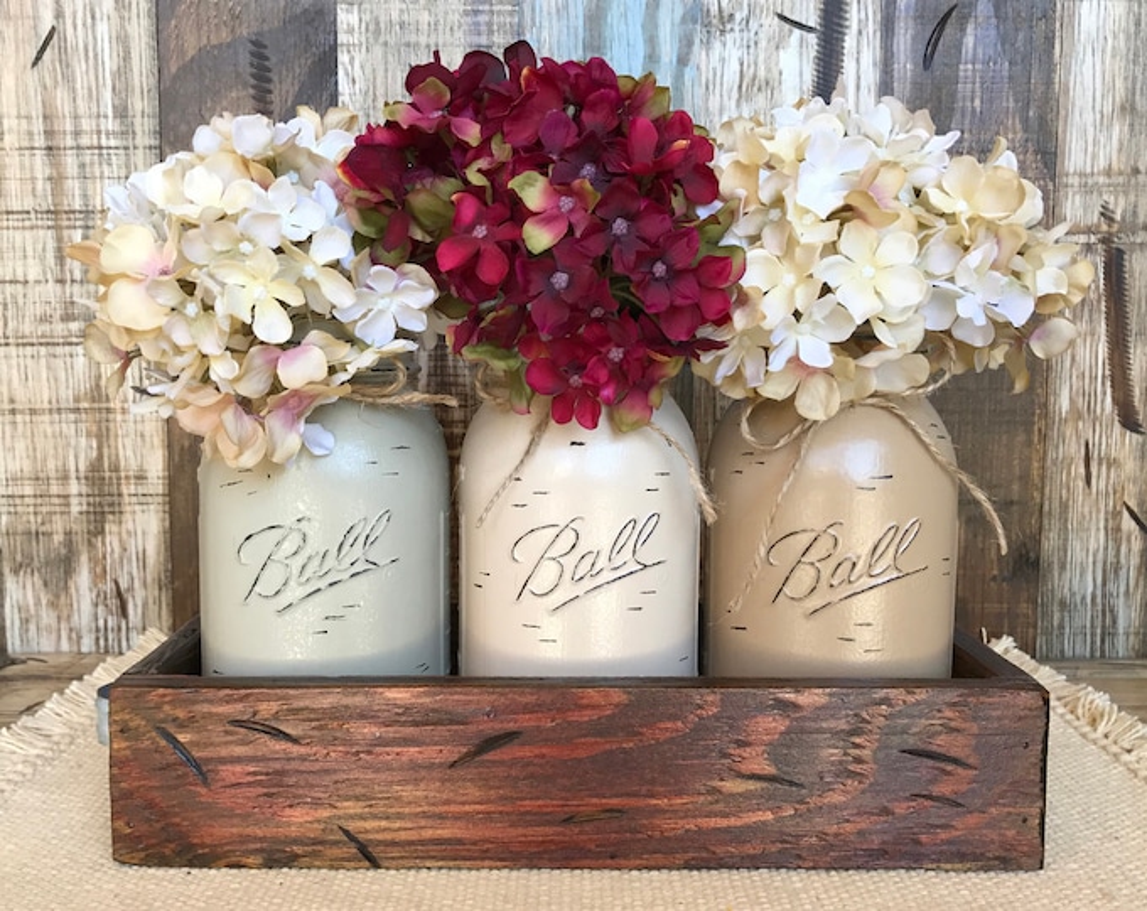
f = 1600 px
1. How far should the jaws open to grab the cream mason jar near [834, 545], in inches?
3.8
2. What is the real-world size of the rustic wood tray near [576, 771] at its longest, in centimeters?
34.1
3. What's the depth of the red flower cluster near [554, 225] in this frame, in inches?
22.2
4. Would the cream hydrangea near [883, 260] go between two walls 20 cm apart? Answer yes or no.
yes
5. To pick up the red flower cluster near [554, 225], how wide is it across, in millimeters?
141
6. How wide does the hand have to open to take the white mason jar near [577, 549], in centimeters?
9.2
